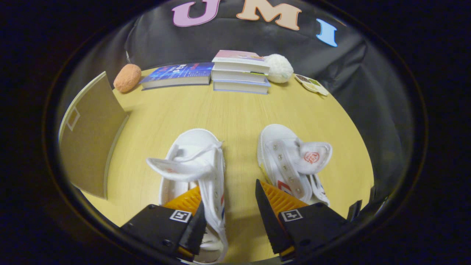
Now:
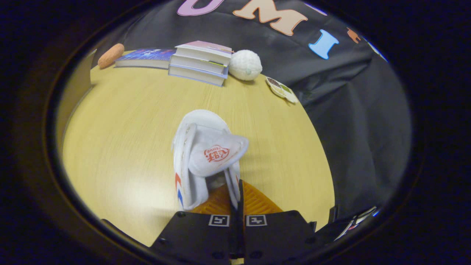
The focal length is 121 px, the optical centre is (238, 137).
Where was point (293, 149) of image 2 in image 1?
[338, 140]
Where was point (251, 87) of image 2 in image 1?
[288, 88]
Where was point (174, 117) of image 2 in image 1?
[245, 131]
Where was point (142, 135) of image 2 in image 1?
[225, 153]
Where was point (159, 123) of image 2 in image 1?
[235, 139]
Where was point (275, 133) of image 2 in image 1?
[322, 129]
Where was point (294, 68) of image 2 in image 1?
[313, 59]
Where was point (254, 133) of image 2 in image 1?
[309, 133]
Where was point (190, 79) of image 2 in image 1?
[237, 92]
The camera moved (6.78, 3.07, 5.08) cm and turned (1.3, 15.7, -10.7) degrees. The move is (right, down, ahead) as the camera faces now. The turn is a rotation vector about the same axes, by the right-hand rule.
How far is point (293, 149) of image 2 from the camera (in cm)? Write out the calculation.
Match in image 1: (338, 140)
Lens distortion: too large to triangulate
Depth by eye ≈ 30.1 cm
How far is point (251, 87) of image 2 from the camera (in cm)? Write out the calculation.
Match in image 1: (288, 88)
Lens distortion: too large to triangulate
Depth by eye ≈ 41.4 cm
